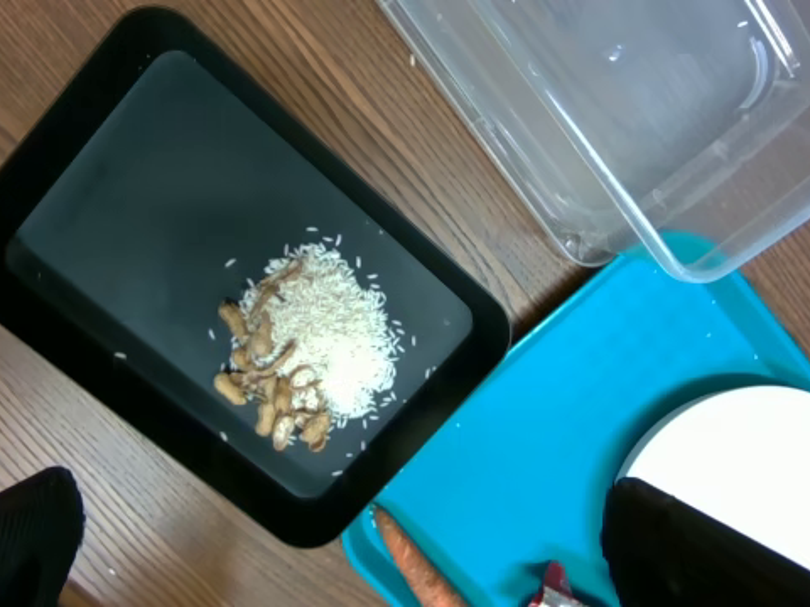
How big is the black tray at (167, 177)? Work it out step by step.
Actual span: about 27.1 cm
Edge pixels: (37, 125), (417, 450)
Span in the image = sqrt((417 - 37)^2 + (450 - 125)^2) = 500 px
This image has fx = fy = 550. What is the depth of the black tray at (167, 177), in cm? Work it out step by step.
Distance = focal length * actual span / span in the image = 550 * 27.1 / 500 = 29.8 cm
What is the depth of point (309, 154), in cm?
32.2
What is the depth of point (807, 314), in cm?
35.9
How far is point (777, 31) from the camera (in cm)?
32.7
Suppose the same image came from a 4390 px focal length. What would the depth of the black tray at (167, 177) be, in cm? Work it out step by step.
Distance = focal length * actual span / span in the image = 4390 * 27.1 / 500 = 237.9 cm
